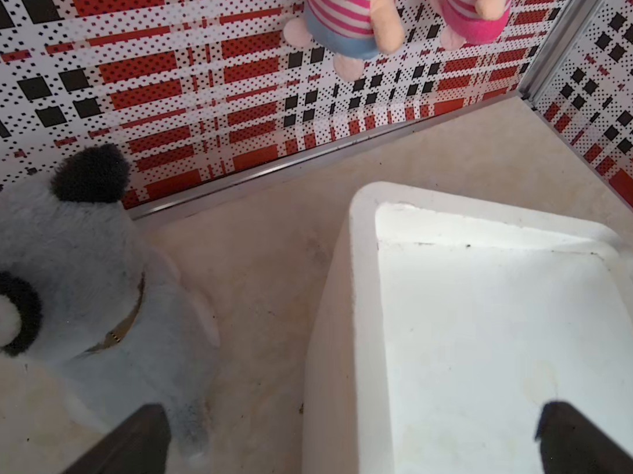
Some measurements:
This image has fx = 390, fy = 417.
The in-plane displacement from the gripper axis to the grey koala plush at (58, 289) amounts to 17.4 cm left and 5.9 cm down.
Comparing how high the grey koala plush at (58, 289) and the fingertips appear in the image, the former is higher.
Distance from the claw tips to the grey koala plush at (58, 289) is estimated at 22.0 cm.
